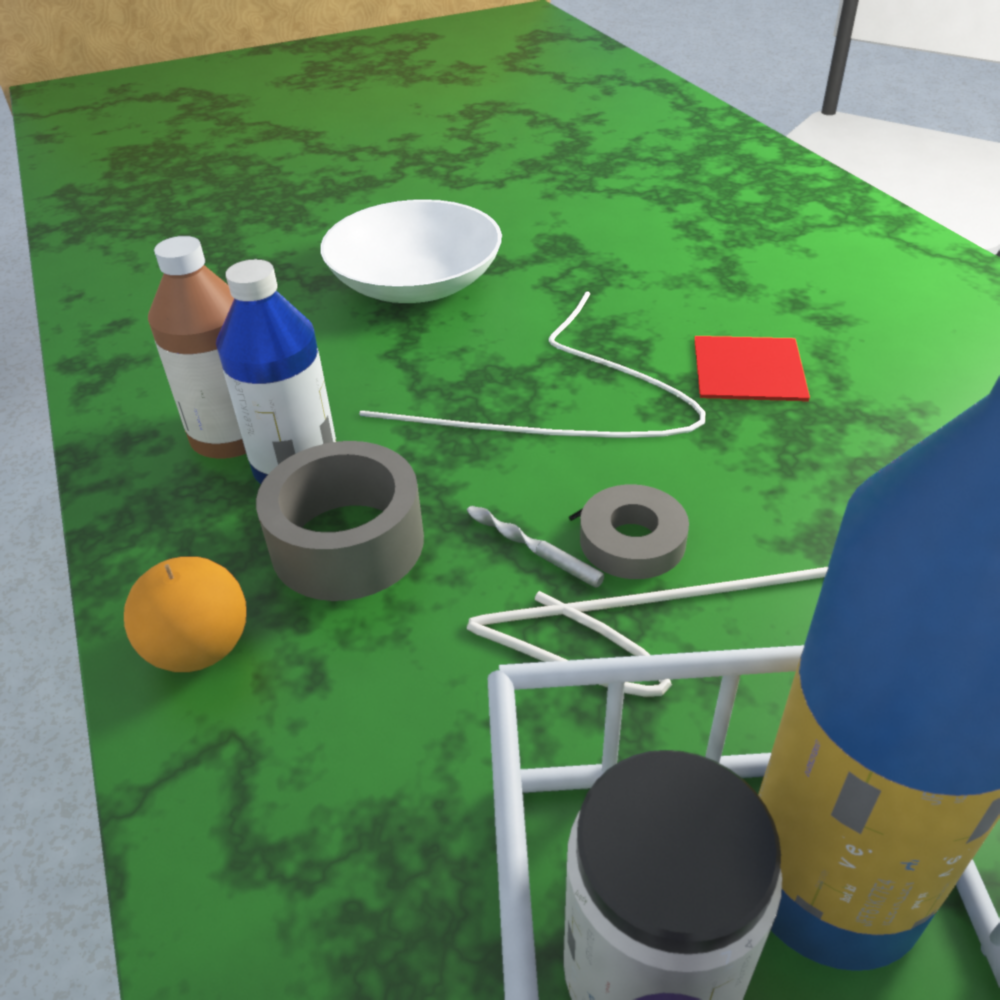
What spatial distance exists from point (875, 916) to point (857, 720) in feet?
0.40

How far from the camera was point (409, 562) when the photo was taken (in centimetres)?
61.2

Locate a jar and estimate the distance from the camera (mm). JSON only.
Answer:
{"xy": [669, 881], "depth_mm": 329}

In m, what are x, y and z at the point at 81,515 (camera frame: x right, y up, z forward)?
(-0.302, -0.011, 0.667)

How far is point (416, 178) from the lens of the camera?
3.511ft

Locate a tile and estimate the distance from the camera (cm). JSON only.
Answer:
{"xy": [750, 368], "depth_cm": 76.5}

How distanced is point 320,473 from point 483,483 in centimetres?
11.9

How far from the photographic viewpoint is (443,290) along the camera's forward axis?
0.82 meters

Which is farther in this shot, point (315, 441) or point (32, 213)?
point (32, 213)

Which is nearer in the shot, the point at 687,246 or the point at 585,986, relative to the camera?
the point at 585,986

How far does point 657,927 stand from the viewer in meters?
0.32

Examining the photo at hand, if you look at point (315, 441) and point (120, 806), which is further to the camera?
point (315, 441)

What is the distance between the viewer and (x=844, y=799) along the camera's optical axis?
34.5 centimetres

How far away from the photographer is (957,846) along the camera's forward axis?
345mm

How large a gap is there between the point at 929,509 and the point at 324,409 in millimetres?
466

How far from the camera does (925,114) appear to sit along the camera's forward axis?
2964 mm

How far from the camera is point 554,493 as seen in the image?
0.67m

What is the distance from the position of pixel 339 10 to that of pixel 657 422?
1.10 meters

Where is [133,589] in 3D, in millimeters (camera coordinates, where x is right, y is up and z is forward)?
(-213, -52, 537)
